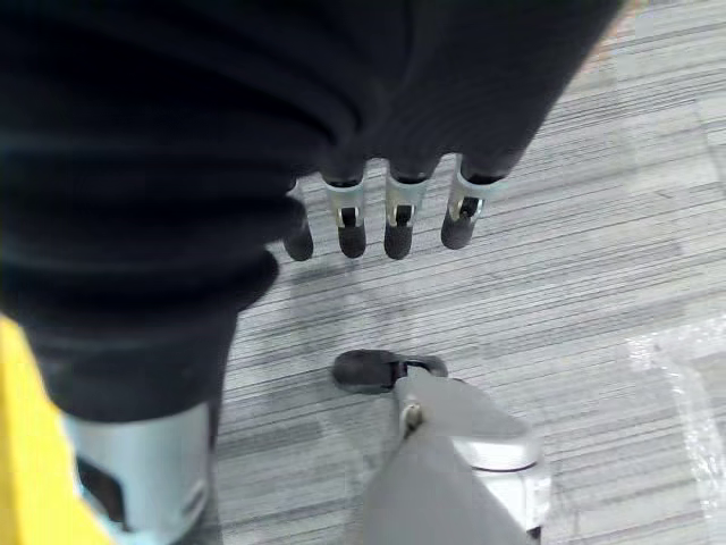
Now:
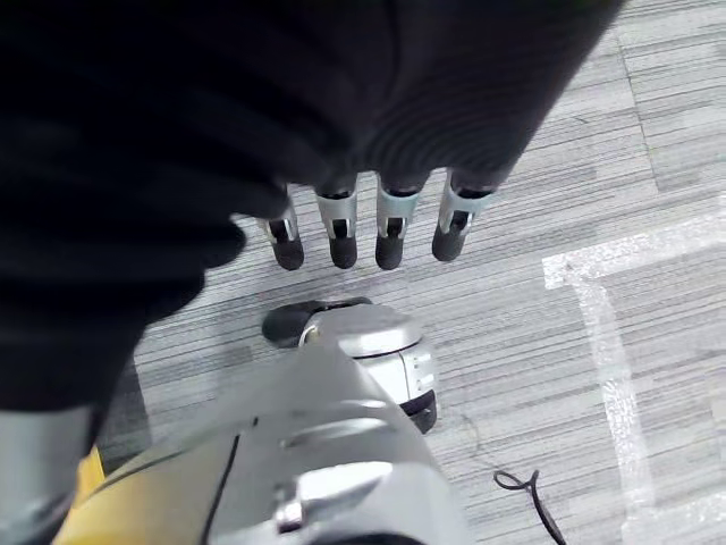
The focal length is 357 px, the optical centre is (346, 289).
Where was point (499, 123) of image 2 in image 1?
on the gripper
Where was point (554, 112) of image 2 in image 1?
[631, 188]
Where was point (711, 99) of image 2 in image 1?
out of view
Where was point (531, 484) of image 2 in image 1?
out of view
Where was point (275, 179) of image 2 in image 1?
on the gripper
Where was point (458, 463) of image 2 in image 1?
out of view
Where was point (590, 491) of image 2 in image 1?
out of view
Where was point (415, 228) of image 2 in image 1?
[488, 303]
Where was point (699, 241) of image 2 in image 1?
out of view
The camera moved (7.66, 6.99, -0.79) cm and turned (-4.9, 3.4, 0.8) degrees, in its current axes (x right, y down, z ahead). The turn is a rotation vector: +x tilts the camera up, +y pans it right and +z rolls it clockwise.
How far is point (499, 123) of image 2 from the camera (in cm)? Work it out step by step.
Match in image 1: it moves with the camera, so can't triangulate
Depth: about 8.2 cm
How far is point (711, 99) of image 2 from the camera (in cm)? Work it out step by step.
Match in image 1: out of view, so can't triangulate
Depth: about 55.2 cm
